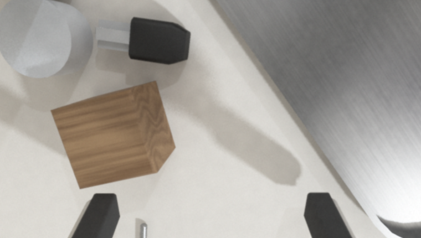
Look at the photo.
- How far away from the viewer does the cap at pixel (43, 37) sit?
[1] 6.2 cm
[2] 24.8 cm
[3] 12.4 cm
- 3
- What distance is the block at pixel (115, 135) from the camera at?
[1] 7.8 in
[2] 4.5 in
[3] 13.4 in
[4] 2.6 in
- 2
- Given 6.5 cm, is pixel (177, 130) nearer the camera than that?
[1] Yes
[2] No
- 2
